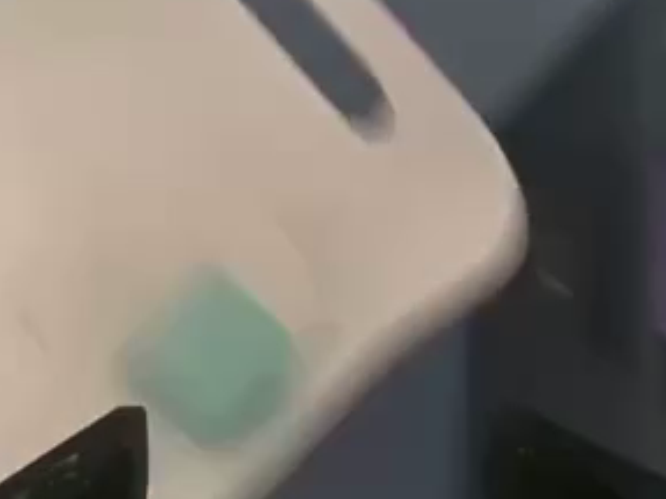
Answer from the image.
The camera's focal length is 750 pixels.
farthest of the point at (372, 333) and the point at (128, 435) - The point at (372, 333)
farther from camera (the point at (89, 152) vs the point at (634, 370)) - The point at (89, 152)
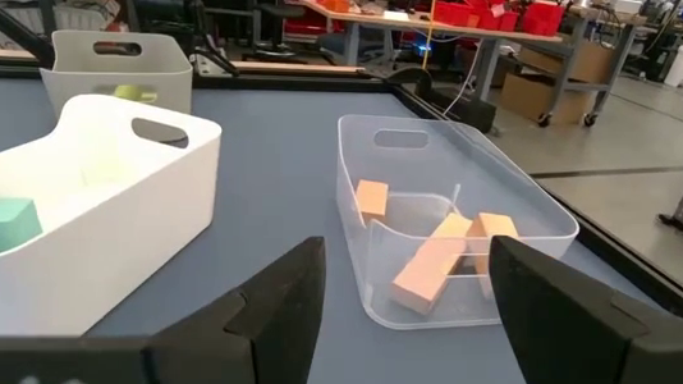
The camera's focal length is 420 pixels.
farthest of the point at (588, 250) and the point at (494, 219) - The point at (588, 250)
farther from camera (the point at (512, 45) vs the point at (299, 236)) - The point at (512, 45)
